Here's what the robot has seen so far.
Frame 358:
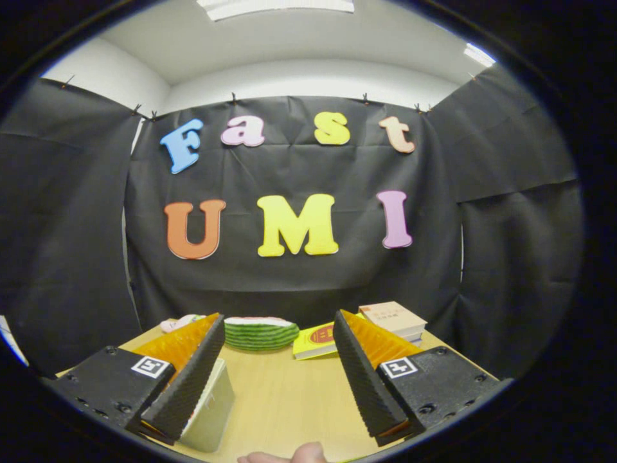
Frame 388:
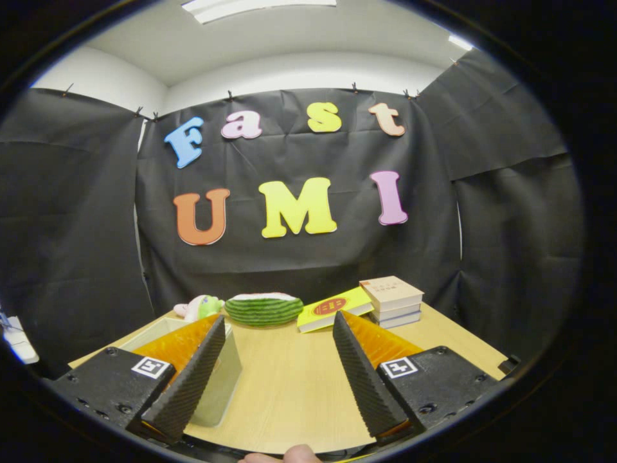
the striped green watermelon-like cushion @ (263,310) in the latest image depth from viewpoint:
66.9 cm.
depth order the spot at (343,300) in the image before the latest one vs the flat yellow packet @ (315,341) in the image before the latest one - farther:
The spot at (343,300) in the image before the latest one.
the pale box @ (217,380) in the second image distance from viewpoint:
27.1 cm.
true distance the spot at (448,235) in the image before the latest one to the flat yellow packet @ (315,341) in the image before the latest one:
90.1 cm.
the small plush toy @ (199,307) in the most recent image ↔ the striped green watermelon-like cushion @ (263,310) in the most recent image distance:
26.4 cm.
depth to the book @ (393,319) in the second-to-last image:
59.5 cm.
